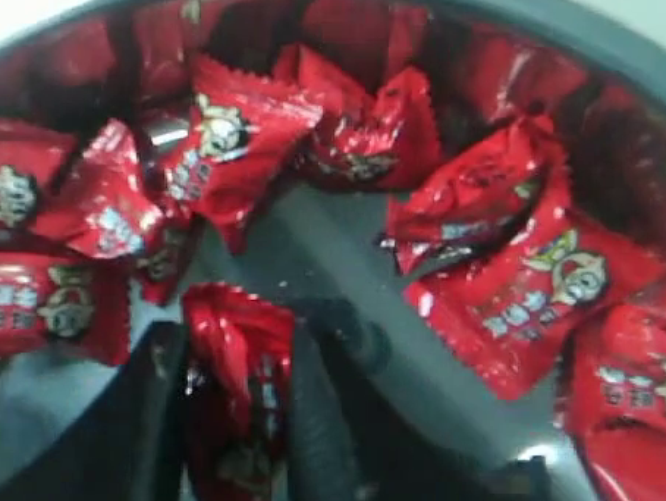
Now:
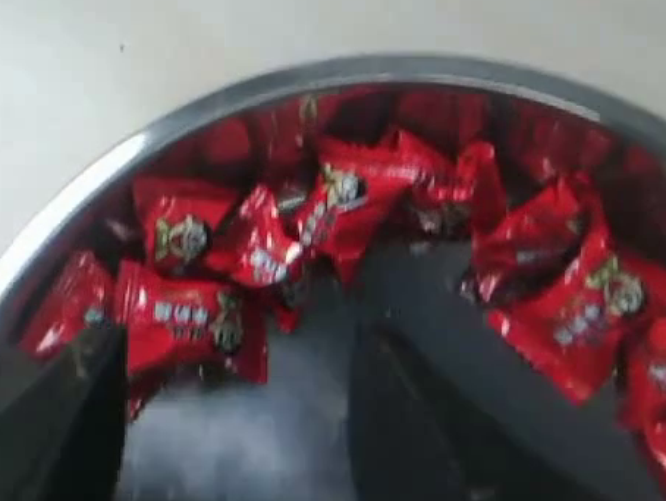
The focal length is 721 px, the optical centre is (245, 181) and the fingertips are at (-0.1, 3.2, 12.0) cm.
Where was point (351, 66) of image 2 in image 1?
out of view
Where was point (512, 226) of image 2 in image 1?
[444, 186]
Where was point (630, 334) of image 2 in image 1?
[582, 322]
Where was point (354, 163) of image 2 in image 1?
[237, 97]
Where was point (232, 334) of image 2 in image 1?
[73, 317]
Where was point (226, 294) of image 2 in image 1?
[64, 268]
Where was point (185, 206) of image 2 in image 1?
[0, 154]
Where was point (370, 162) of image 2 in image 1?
[259, 97]
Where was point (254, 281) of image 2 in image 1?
[101, 251]
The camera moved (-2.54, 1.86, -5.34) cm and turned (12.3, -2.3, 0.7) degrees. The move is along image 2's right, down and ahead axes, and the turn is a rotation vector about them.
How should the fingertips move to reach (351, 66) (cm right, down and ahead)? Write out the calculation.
In image 1: out of view, so can't triangulate
Estimated depth ≈ 19.3 cm
Right of the camera = (x - centre x) * depth / focal length = (351 - 245) * 19.3 / 721 = 2.8 cm
Down from the camera = (y - centre y) * depth / focal length = (66 - 181) * 19.3 / 721 = -3.1 cm
From the fingertips = (right, down, depth) - fingertips = (2.8, -3.1, 19.3) - (-0.1, 3.2, 12.0) = (2.9, -6.3, 7.3) cm
Between the fingers? no
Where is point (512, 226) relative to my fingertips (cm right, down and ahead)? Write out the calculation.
In image 1: (444, 186)
Lens distortion: small
Corrected for the turn = (444, 186) rotated by (-12.3, 2.3, -0.7) degrees = (482, 342)
Parallax in y = 342 - 226 = 116 px
Pixels from centre = 342 - 181 = 161 px
Depth = (focal length * move down - pixels from centre * move ahead) / parallax = (721 * 1.86 - 161 * (-5.34)) / 116 = (1341.06 - (-859.74)) / 116 = 2200.8 / 116 = 19.0 cm
Right of the camera = (x - centre x) * depth / focal length = (512 - 245) * 19.0 / 721 = 7.0 cm
Down from the camera = (y - centre y) * depth / focal length = (226 - 181) * 19.0 / 721 = 1.2 cm
From the fingertips = (right, down, depth) - fingertips = (7.0, 1.2, 19.0) - (-0.1, 3.2, 12.0) = (7.1, -2.0, 7.0) cm
Between the fingers? no
